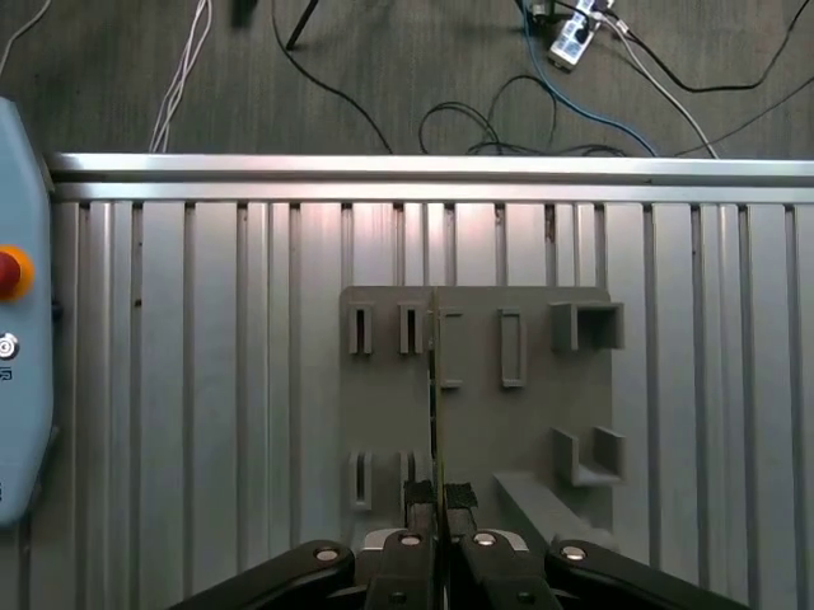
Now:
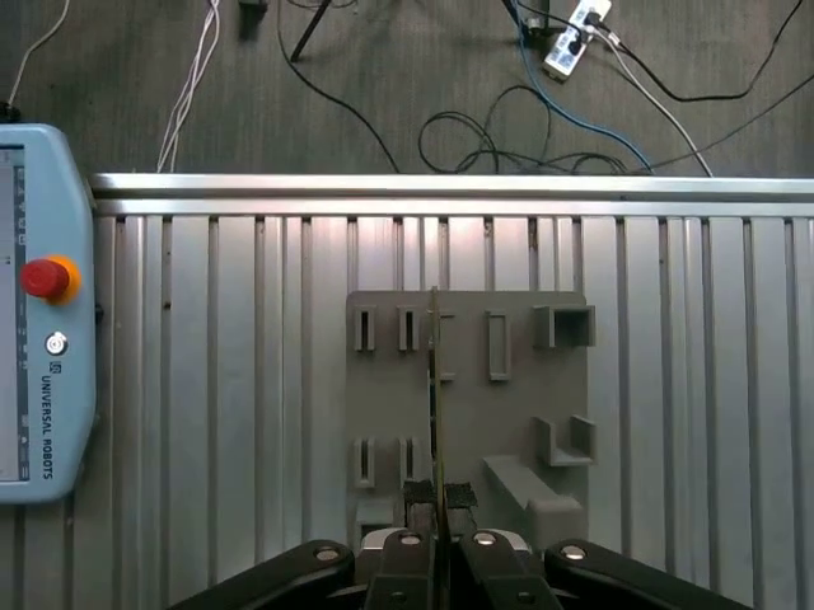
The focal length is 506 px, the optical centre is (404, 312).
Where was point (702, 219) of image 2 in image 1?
[739, 205]
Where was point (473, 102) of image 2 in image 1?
[476, 92]
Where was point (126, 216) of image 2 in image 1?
[91, 202]
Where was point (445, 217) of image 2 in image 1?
[452, 204]
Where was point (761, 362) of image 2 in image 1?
[806, 367]
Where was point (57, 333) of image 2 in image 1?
[8, 334]
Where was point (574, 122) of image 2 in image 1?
[580, 113]
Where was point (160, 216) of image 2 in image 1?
[130, 202]
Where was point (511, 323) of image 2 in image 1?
[527, 322]
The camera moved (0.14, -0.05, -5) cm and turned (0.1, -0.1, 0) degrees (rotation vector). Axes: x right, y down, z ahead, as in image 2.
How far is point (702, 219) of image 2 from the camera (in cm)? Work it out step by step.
Match in image 1: (739, 205)
Lens distortion: small
With the camera's turn undone = (739, 205) rotated by (-0.1, 0.1, 0) degrees = (740, 206)
Parallax in x = 740 - 702 = 38 px
Pixels from centre = 740 - 404 = 336 px
Depth = (focal length · move right - pixels from centre · move ahead) / parallax = (506 · 0.14 - 336 · (-5)) / 38 = (70.84 - (-1680)) / 38 = 1750.84 / 38 = 46.1 cm
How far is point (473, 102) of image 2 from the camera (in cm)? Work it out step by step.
Match in image 1: (476, 92)
Lens distortion: small
With the camera's turn undone = (476, 92) rotated by (-0.1, 0.1, 0) degrees = (477, 93)
Parallax in y = 93 - 102 = -9 px, too small to triangulate
Depth by eye ≈ 129.9 cm
